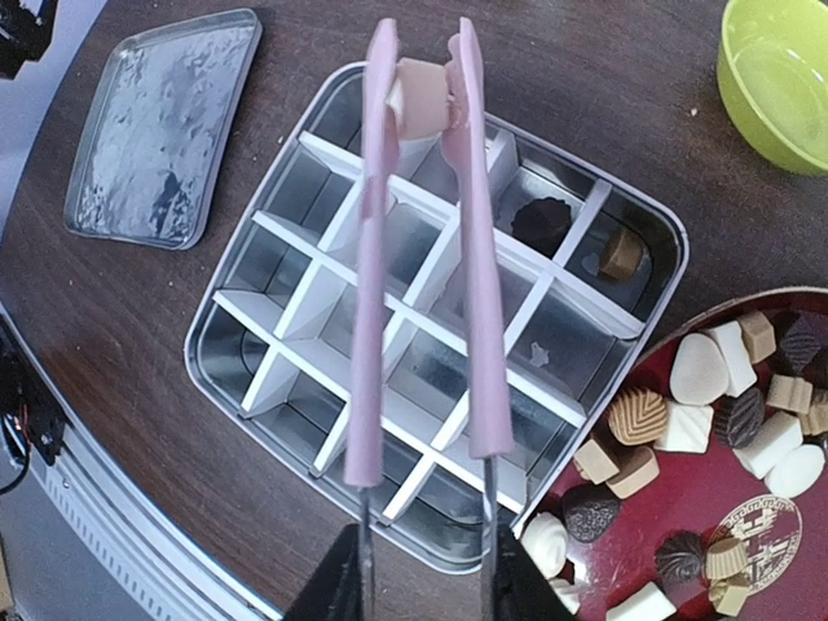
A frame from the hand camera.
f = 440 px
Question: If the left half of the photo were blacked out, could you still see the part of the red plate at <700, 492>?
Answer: Yes

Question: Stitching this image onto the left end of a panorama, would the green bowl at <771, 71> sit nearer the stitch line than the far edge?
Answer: Yes

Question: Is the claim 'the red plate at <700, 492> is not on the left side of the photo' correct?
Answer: Yes

